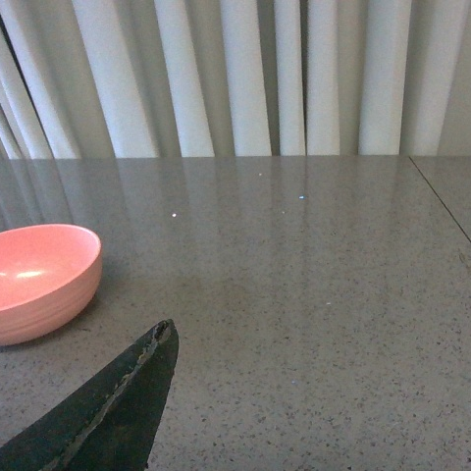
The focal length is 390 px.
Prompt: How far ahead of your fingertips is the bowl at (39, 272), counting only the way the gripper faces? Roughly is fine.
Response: 236 mm

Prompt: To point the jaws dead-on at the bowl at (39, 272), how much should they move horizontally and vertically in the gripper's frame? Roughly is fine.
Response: left 256 mm, down 147 mm

